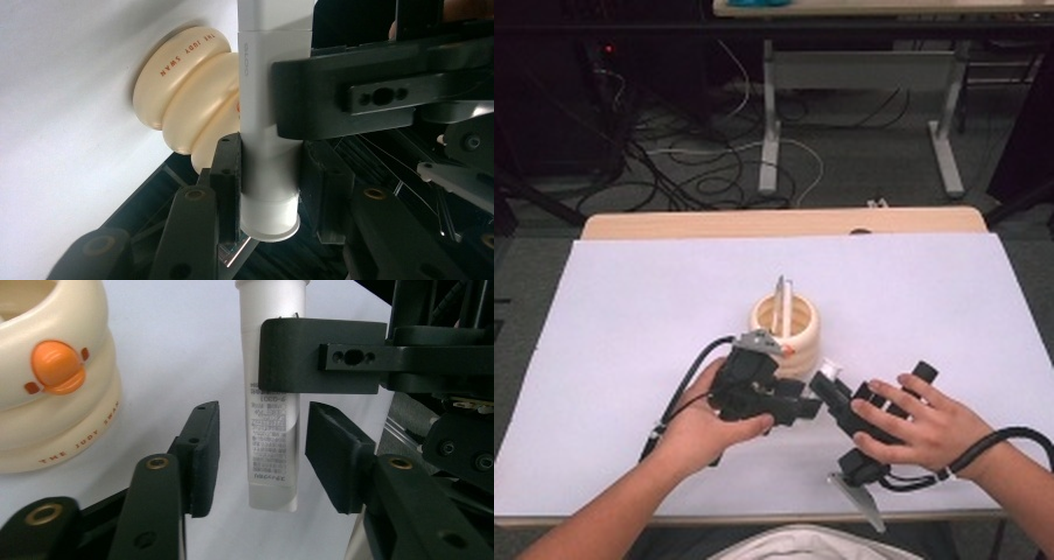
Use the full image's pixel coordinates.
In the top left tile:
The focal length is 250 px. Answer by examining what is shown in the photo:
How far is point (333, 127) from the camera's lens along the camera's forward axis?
6.0cm

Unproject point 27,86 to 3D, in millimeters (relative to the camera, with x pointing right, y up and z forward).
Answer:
(-104, 25, 120)

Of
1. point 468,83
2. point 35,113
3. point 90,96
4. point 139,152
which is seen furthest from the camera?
point 139,152

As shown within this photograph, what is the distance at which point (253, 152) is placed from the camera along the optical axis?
8.9cm

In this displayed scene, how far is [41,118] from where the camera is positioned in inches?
5.52

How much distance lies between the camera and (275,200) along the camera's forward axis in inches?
3.70

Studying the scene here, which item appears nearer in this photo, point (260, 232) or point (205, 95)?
point (260, 232)

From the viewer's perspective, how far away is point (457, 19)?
4.32 inches

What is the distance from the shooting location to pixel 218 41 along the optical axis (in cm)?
19.5

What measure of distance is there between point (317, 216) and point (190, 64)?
13.9cm

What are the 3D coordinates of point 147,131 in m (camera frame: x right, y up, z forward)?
(-0.110, 0.010, 0.282)

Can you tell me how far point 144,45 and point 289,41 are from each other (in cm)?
13.1

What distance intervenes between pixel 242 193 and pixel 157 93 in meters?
0.11

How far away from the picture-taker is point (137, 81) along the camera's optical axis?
0.600ft

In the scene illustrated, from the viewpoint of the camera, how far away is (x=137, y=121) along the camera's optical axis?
246 millimetres

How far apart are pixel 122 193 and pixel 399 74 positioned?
386 millimetres

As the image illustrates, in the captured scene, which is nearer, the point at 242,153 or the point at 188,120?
the point at 242,153
